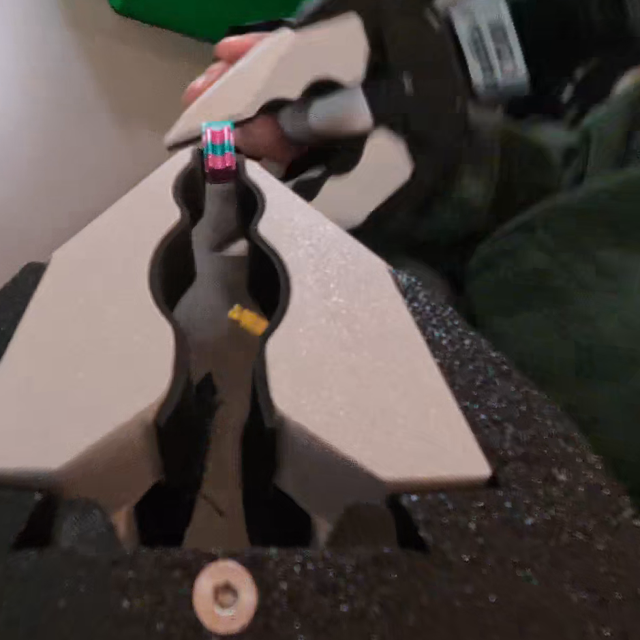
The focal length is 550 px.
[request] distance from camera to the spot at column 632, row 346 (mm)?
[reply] I'd estimate 240mm.
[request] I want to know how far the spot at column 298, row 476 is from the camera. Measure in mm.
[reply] Roughly 78mm.
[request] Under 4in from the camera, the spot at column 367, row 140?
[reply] nope
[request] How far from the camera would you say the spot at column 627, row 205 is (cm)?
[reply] It's roughly 27.9cm from the lens.
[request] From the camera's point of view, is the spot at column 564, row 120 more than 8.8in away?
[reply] yep
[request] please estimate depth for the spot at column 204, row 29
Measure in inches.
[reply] Close to 15.7in.
